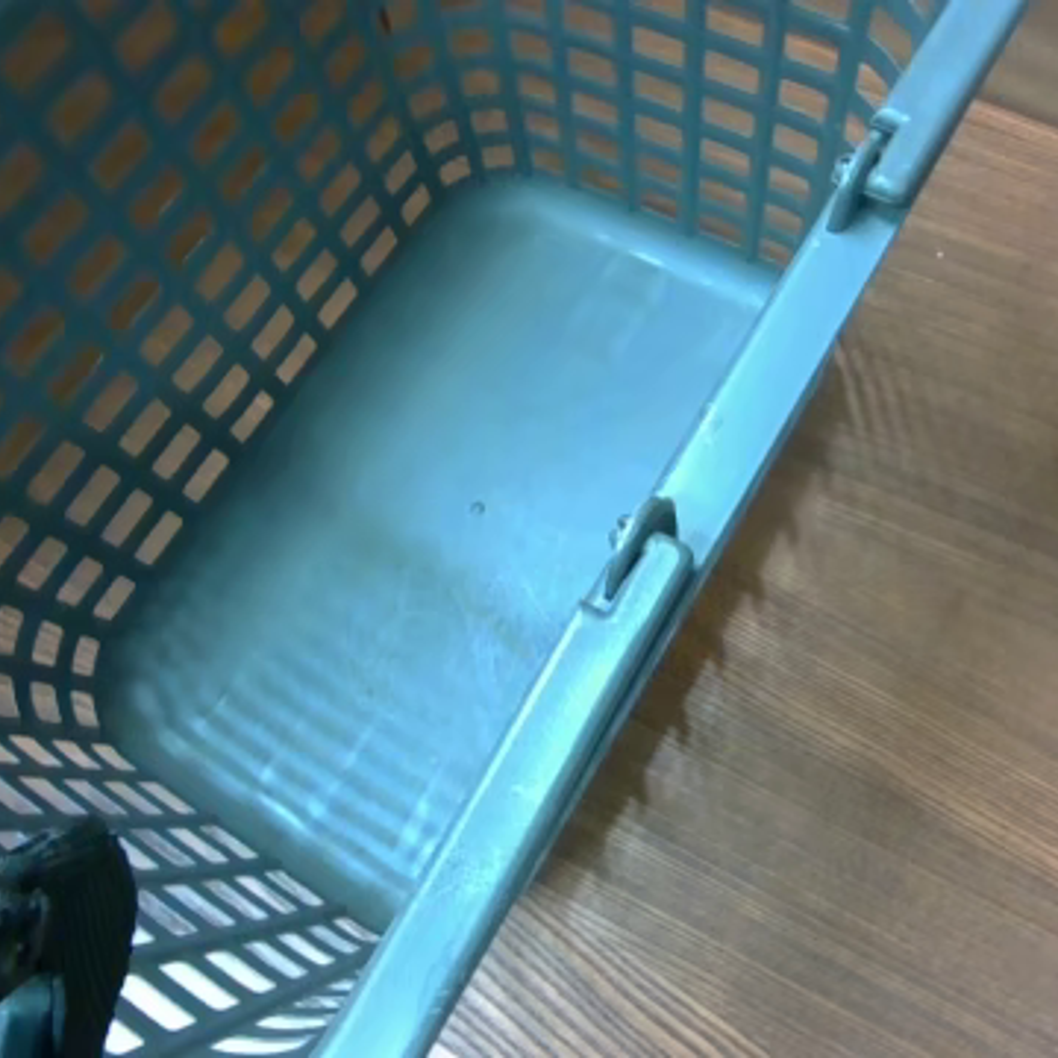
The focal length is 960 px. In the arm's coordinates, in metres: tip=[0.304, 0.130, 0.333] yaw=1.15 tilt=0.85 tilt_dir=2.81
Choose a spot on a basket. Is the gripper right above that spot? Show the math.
Basket: pixel (659, 559)
Going straight down, the gripper lands at: (709, 909)
Offset right in the image ≈ -0.002 m
Offset up in the image ≈ 0.061 m
Image right, in the arm's axes = (cos(yaw), sin(yaw)) = (cos(1.15), sin(1.15)) = (0.408, 0.913)
Image up, in the arm's axes = (-sin(yaw), cos(yaw)) = (-0.913, 0.408)
Move = offset right · image right + offset up · image up = -0.002 · (0.408, 0.913) + 0.061 · (-0.913, 0.408) = (-0.057, 0.023) m
Target = tip + move = (0.304, 0.130) + (-0.057, 0.023) = (0.247, 0.153) m
Length of the move = √((-0.057)² + 0.023²) = 0.061 m
Lined up (within 0.02 m)? 0.061 ≥ 0.02, so no
